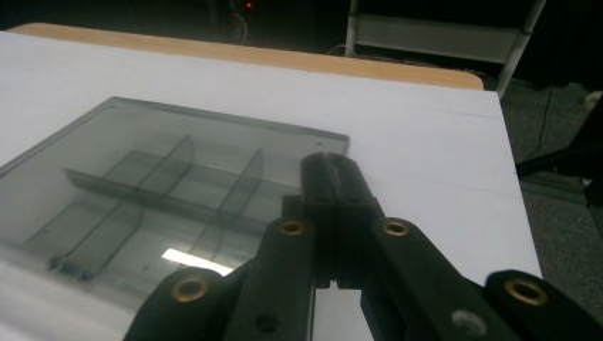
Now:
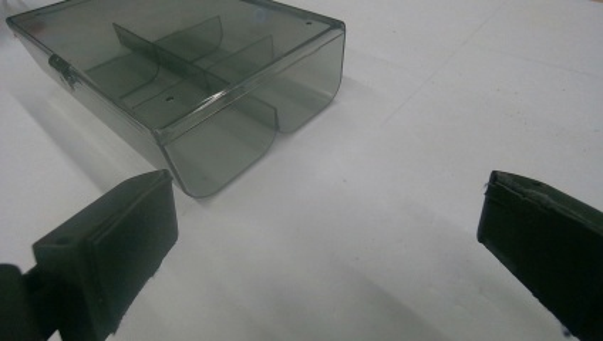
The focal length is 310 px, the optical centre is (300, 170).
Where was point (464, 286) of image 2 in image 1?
out of view
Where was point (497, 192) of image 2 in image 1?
on the gripper
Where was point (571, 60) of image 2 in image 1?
[261, 133]
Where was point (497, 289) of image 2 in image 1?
out of view
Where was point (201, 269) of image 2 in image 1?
out of view
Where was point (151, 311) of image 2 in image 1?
out of view
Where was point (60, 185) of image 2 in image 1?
out of view
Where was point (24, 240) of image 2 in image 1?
out of view
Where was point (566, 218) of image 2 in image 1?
on the gripper
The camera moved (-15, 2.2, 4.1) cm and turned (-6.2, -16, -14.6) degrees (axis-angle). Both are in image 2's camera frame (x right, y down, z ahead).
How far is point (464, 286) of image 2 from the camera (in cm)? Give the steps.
Same point in image 1: out of view, so can't triangulate
Depth ≈ 12.1 cm
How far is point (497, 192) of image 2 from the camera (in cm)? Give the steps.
Same point in image 1: it moves with the camera, so can't triangulate
Depth ≈ 7.8 cm
